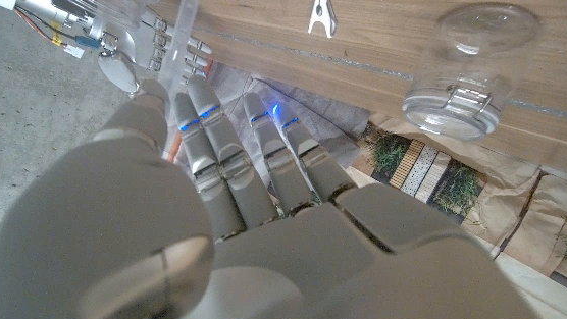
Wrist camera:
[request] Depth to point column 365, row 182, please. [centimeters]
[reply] 61.9 centimeters.
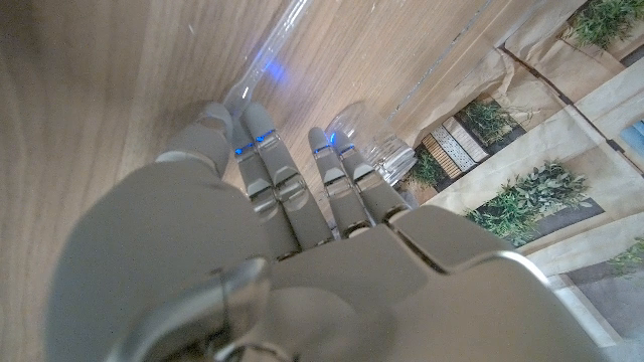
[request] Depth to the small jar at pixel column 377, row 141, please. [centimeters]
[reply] 23.9 centimeters.
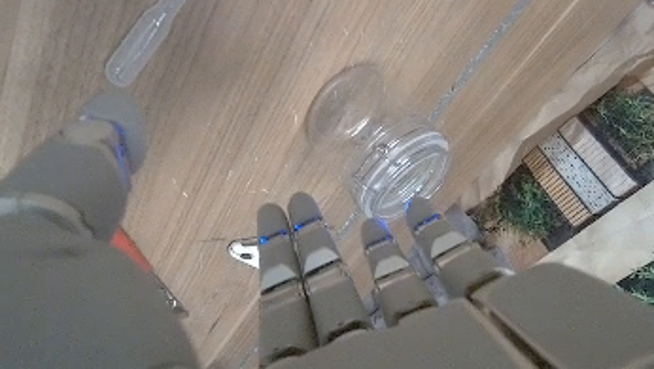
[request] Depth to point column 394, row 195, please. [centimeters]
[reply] 29.8 centimeters.
